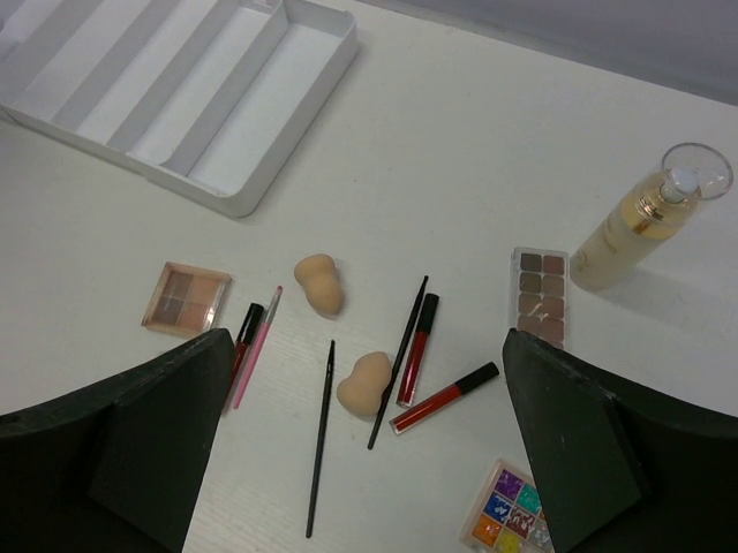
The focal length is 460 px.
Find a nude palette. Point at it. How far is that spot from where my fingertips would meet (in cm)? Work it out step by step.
Where the fingertips would meet: at (365, 338), depth ≈ 14.9 cm
Nude palette: at (539, 271), depth ≈ 42.1 cm
Ahead = object depth − fingertip depth = 42.1 − 14.9 = 27.2 cm
Right of the fingertips ≈ 16.2 cm
Down from the fingertips ≈ -2.4 cm
Straight-line distance = √(ahead² + right² + down²) = √(27.2² + 16.2² + (-2.4)²) = 31.7 cm
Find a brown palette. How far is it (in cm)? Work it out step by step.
Location: (188, 294)
Edges: (173, 333), (198, 268)
Apparent size = √((198 − 173)² + (333 − 268)²) = 70 px
Actual size ≈ 6.6 cm
Distance = focal length × actual size / apparent size = 460 × 6.6 / 70 = 43.4 cm
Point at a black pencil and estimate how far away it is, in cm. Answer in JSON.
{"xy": [331, 354], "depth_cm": 40.8}
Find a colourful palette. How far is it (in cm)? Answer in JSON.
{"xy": [505, 523], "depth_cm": 34.8}
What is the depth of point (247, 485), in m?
0.374
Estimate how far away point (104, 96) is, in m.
0.533
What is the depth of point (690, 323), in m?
0.396
